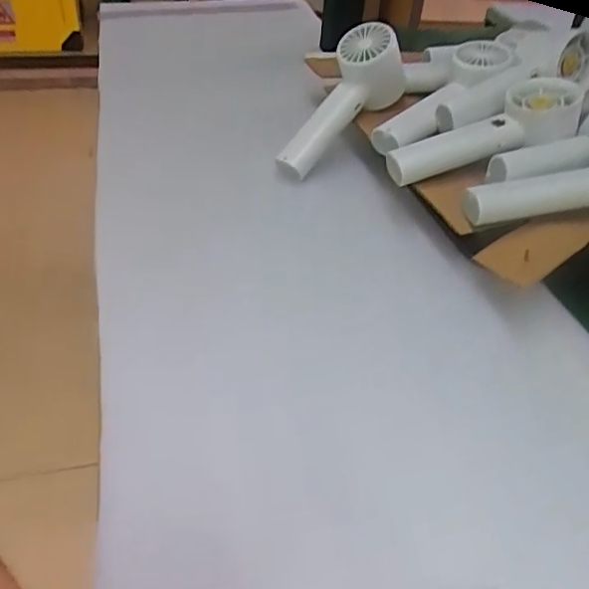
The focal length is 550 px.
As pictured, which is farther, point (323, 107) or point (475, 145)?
point (323, 107)

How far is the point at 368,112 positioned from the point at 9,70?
1608 millimetres

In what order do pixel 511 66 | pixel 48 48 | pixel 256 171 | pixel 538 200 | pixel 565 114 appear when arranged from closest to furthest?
pixel 538 200, pixel 565 114, pixel 511 66, pixel 256 171, pixel 48 48

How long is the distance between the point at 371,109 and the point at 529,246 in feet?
0.758

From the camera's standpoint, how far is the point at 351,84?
530mm

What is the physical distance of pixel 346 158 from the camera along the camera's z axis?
21.23 inches

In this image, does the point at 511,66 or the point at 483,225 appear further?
the point at 511,66

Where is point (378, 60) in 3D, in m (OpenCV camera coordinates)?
(0.079, -0.221, 0.522)

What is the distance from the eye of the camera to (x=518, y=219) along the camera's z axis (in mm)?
408

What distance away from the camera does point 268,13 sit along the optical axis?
2.950 ft

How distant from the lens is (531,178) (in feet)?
1.342

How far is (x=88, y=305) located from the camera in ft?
6.054

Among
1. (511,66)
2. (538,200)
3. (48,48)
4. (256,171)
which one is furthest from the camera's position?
(48,48)

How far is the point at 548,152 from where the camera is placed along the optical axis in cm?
42.9

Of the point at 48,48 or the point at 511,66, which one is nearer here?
the point at 511,66

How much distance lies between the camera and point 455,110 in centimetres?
48.8

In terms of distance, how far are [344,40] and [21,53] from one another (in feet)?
4.882

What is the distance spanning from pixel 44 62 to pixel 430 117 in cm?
160.0

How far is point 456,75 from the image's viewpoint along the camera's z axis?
0.536 metres

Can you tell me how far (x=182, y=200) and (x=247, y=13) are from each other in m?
0.615

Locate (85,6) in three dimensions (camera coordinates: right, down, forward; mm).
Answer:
(-507, -698, 1339)

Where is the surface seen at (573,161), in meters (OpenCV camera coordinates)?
(0.216, -0.103, 0.429)
